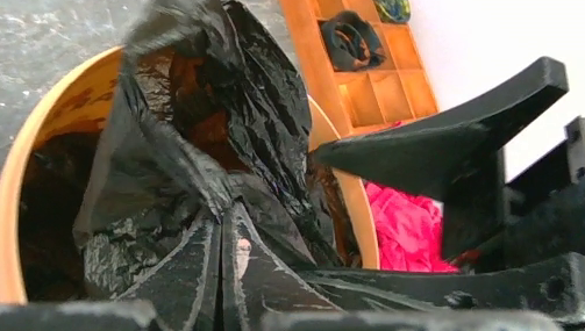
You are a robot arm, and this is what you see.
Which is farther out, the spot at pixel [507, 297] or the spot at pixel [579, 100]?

The spot at pixel [579, 100]

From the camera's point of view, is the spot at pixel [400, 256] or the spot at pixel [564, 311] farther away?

The spot at pixel [400, 256]

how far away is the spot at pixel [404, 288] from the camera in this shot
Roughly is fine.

21 centimeters

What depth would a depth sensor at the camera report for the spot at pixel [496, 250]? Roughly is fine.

25 centimeters

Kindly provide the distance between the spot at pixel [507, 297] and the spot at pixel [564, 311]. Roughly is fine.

2 centimeters

